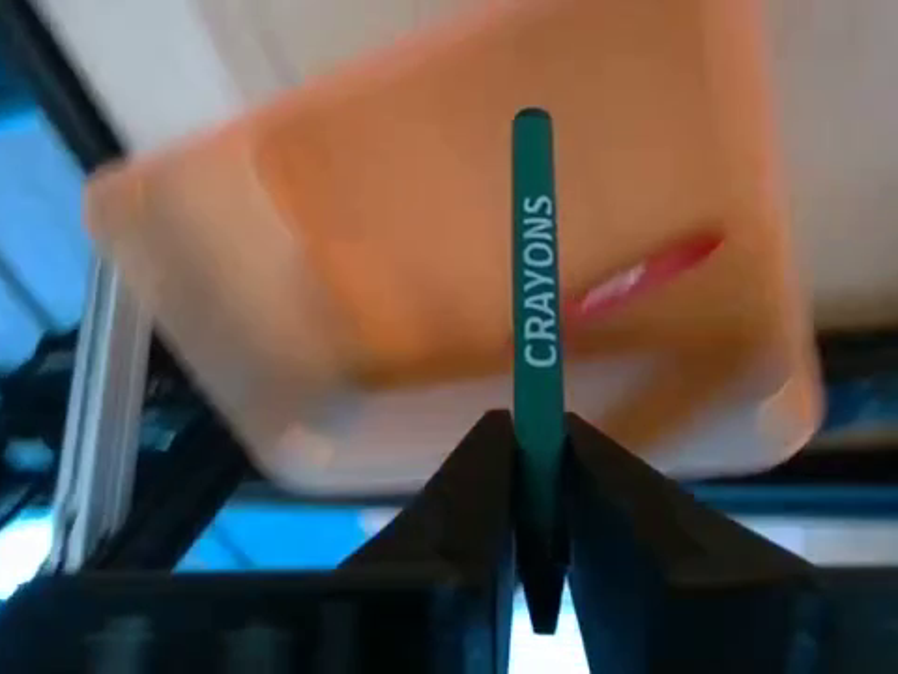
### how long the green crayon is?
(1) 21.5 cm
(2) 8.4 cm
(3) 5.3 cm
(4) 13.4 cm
(2)

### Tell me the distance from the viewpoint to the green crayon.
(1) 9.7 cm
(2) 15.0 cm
(1)

